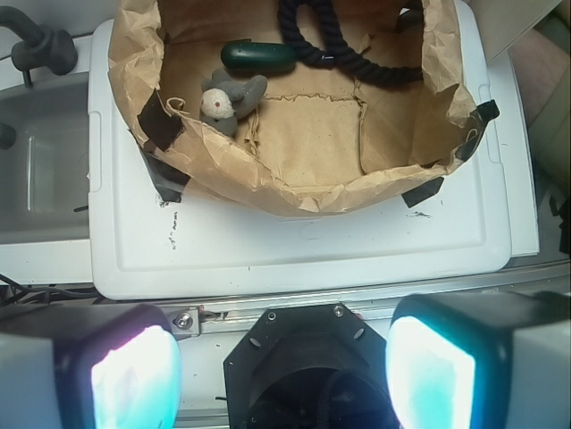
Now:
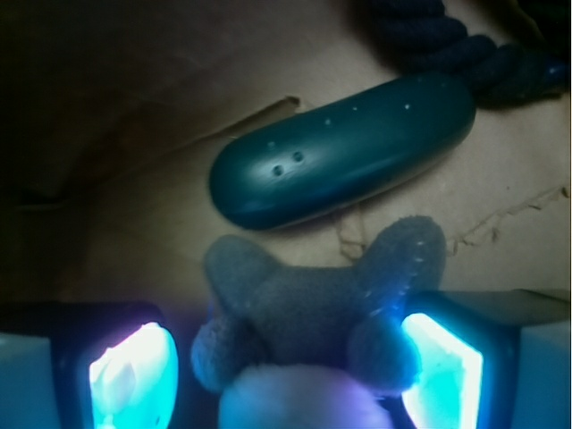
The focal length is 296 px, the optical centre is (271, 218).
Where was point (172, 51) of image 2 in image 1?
[222, 12]
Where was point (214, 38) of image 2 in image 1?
[235, 14]
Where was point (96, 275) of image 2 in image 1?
[167, 72]
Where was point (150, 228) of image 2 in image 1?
[193, 63]
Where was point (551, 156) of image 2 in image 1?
[319, 84]
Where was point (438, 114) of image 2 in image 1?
[282, 55]
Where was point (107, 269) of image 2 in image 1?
[172, 71]
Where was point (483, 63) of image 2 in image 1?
[304, 49]
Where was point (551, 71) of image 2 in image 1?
[324, 57]
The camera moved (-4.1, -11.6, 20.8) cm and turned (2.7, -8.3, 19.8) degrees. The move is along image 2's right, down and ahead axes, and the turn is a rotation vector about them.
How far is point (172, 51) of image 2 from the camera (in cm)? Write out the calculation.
Match in image 1: (222, 12)
Lens distortion: too large to triangulate
Estimated depth ~ 8.3 cm
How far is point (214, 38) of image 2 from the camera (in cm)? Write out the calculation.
Match in image 1: (235, 14)
Lens distortion: too large to triangulate
Estimated depth ~ 8.6 cm
